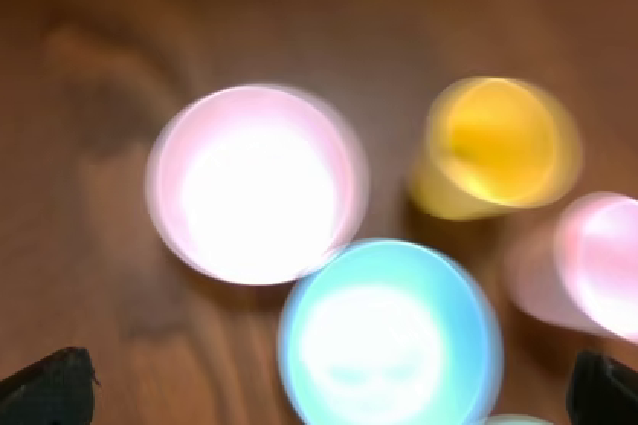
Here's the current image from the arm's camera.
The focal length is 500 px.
Would a small pan to the left move the yellow cup near 496,165 closer to the edge of the picture?
Yes
If the gripper must move away from the yellow cup near 496,165, should it shift right or left in this view?
Left
